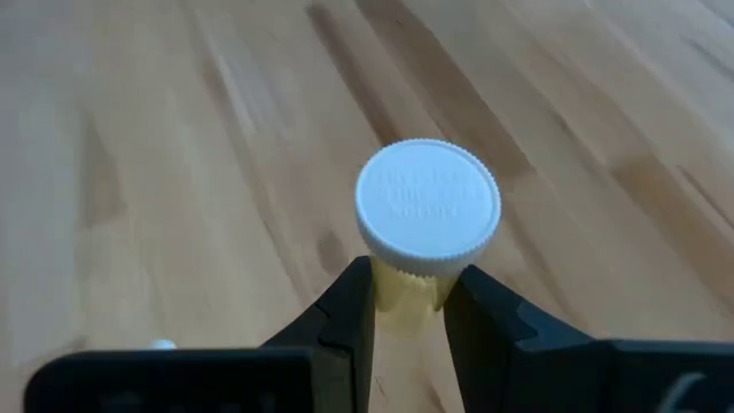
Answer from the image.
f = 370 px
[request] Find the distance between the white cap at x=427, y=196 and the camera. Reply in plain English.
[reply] Judging by eye, the white cap at x=427, y=196 is 2.6 inches from the camera.
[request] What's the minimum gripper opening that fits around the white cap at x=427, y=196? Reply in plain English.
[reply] The real-world width of the white cap at x=427, y=196 is close to 1.0 inches.
